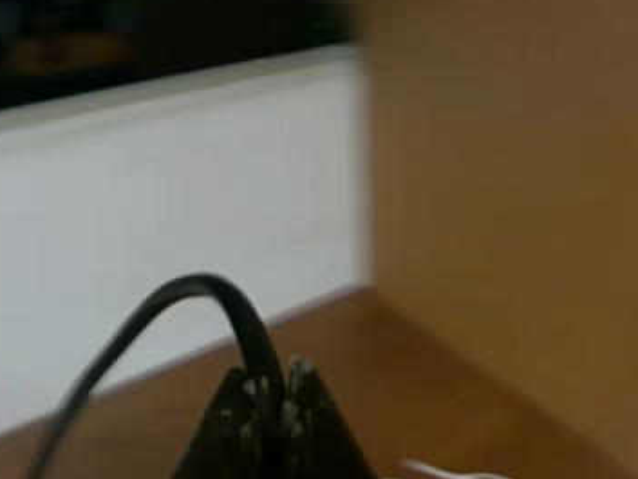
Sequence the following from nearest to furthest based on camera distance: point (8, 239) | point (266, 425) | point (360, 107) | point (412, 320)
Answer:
1. point (266, 425)
2. point (8, 239)
3. point (360, 107)
4. point (412, 320)

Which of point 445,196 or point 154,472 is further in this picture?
point 445,196

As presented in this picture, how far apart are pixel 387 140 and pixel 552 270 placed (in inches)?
10.71

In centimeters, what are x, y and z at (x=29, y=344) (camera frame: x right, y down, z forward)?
(-34.4, 12.5, 67.1)

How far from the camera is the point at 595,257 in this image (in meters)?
0.625

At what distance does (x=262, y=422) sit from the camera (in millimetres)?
76

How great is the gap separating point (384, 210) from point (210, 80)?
12.63 inches

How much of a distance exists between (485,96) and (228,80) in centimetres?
30.1

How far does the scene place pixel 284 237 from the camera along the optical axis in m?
0.849

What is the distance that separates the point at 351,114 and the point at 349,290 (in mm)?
291

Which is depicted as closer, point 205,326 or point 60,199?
point 60,199

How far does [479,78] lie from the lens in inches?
25.89

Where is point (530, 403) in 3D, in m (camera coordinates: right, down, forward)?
(0.259, 0.203, 0.766)

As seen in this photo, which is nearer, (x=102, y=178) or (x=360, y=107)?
(x=102, y=178)

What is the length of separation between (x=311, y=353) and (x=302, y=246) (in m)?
0.155

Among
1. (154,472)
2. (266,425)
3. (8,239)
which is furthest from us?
(154,472)

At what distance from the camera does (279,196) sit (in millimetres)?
815

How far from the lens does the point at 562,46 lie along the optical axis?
57.1cm

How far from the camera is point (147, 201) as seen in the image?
69.6cm

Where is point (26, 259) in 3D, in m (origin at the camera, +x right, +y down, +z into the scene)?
(-0.329, 0.023, 0.630)

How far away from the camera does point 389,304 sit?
3.088 ft

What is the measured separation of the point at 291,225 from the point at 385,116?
20.0 centimetres

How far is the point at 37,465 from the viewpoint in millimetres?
667
